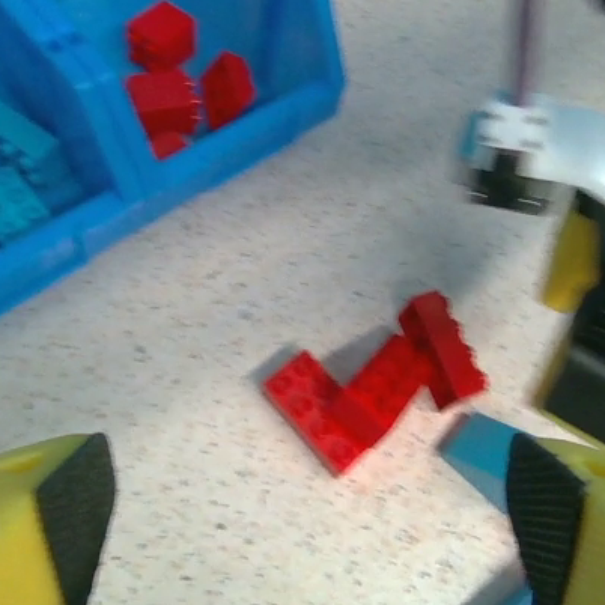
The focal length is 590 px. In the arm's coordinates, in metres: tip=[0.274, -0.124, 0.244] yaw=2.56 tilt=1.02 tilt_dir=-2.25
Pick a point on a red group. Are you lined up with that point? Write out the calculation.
Red group: at (378, 383)
Where the gripper would land, going straight down: (238, 556)
Gap right in the image ≈ 0.065 m
Gap up in the image ≈ 0.080 m
Image right, in the arm's axes = (cos(yaw), sin(yaw)) = (cos(2.56), sin(2.56)) = (-0.836, 0.549)
Image up, in the arm's axes = (-sin(yaw), cos(yaw)) = (-0.549, -0.836)
Move = gap right · image right + gap up · image up = 0.065 · (-0.836, 0.549) + 0.080 · (-0.549, -0.836) = (-0.098, -0.031) m
New position = tip + move = (0.274, -0.124) + (-0.098, -0.031) = (0.176, -0.155) m
Length of the move = √((-0.098)² + (-0.031)²) = 0.103 m
Lined up (within 0.02 m)? 0.103 ≥ 0.02, so no
